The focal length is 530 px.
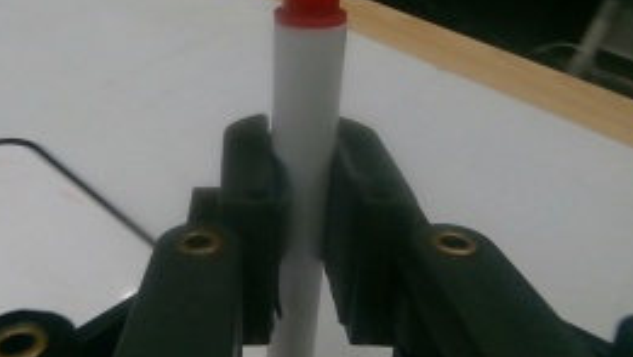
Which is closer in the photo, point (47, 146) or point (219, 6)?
point (47, 146)

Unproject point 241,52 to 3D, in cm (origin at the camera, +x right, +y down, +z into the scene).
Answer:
(-4.5, -7.5, 30.6)

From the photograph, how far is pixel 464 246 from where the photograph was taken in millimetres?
74

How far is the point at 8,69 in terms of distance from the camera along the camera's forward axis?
0.259m

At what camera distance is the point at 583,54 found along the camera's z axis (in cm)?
144.9

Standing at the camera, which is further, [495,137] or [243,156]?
[495,137]

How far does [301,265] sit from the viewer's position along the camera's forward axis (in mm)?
97

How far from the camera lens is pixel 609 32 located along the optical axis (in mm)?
1420

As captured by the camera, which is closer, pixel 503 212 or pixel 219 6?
pixel 503 212

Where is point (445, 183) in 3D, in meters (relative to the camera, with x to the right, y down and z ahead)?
(0.056, 0.002, 0.244)

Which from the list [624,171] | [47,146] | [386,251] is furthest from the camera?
[624,171]

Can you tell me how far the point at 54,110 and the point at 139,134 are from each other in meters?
0.046

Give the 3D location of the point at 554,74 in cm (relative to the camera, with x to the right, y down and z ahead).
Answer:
(16.1, -7.2, 37.8)

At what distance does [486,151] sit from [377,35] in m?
0.148

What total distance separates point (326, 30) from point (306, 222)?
3.3 cm

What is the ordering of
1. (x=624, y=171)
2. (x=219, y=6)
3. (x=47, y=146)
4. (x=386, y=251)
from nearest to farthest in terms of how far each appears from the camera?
(x=386, y=251) < (x=47, y=146) < (x=624, y=171) < (x=219, y=6)

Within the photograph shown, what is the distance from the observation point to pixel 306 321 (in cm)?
10.3

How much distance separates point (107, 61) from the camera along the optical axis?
27.8 cm

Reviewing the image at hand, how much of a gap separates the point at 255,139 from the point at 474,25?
175.4 centimetres

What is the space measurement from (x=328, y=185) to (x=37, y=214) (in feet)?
0.469

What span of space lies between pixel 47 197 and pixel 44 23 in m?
0.160

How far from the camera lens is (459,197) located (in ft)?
0.781

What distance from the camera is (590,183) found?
261 millimetres
